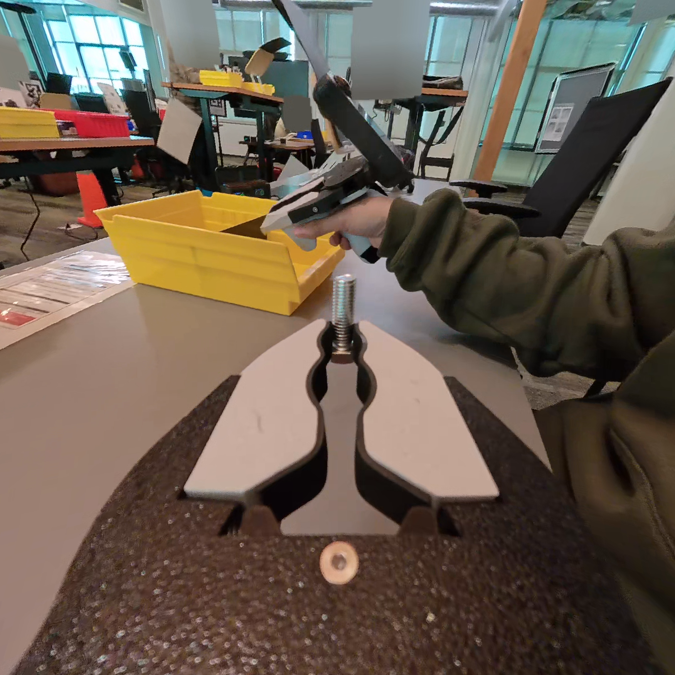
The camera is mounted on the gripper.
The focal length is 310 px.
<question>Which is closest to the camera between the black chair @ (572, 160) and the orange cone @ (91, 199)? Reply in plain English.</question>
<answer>Pretty sure it's the black chair.</answer>
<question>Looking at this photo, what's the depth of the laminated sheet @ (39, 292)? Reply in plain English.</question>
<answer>Looks like 44.1 cm.</answer>
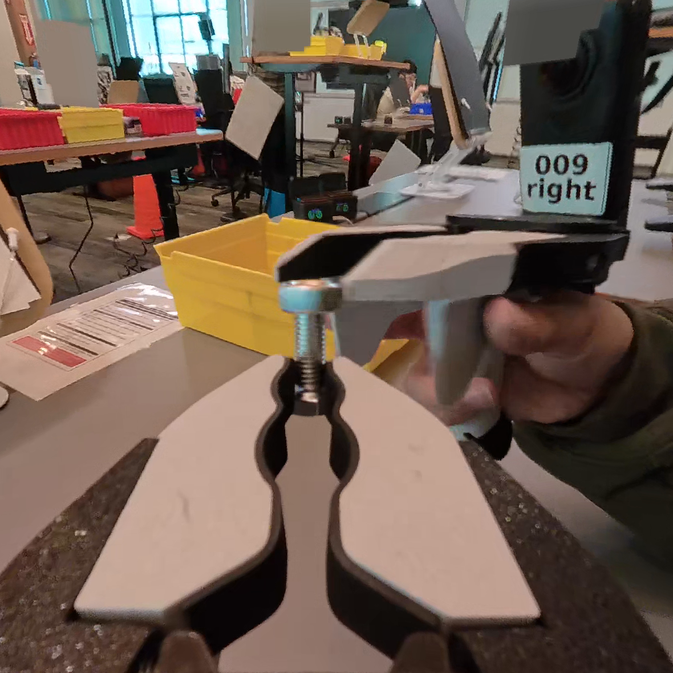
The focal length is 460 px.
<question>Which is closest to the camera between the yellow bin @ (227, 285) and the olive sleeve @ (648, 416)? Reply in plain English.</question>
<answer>Pretty sure it's the olive sleeve.</answer>
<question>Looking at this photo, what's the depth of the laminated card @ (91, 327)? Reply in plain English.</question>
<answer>Looks like 58.4 cm.</answer>
